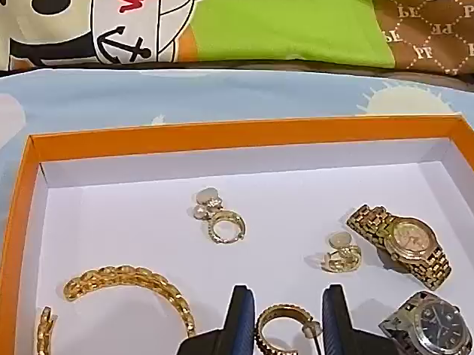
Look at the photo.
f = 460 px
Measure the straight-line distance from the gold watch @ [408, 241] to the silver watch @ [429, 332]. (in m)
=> 0.045 m
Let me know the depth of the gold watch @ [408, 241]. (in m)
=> 0.187 m
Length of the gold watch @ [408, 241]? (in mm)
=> 48 mm
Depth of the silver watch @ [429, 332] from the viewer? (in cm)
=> 15.3 cm
